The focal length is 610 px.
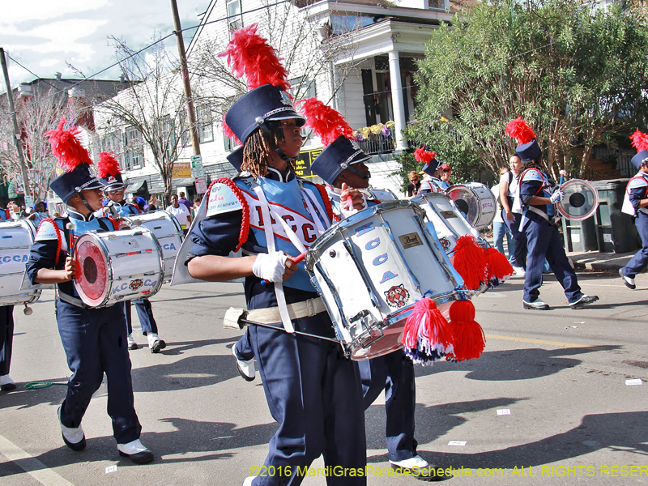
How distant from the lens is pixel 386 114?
2479cm

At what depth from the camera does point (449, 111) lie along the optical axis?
1885cm

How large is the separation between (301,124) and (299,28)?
1724cm

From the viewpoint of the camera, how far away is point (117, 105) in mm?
23495

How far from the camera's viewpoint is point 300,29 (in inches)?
736

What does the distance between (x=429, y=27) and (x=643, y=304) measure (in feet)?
55.4

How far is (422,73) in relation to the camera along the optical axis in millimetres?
19665

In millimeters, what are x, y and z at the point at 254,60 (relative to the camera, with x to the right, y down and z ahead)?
(-349, -921, 3093)

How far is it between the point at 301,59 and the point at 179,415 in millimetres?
16639

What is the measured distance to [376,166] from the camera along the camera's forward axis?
74.5 ft

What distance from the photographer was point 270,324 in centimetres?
276

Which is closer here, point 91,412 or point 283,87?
point 283,87

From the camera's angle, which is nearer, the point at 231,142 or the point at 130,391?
the point at 130,391

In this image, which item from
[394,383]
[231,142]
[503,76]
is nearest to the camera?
[394,383]

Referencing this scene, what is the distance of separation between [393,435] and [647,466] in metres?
1.46

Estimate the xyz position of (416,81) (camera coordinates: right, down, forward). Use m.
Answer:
(2.86, -4.98, 18.93)

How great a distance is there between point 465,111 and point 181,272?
14936mm

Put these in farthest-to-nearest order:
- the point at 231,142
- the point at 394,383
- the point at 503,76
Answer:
the point at 231,142, the point at 503,76, the point at 394,383

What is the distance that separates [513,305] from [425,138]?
1102 cm

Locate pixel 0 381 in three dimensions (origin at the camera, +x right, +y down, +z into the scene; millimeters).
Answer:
(-3390, 1447, 6421)

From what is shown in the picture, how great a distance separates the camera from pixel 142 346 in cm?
820

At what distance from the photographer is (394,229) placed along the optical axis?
2708 mm

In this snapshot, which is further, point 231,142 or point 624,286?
point 231,142
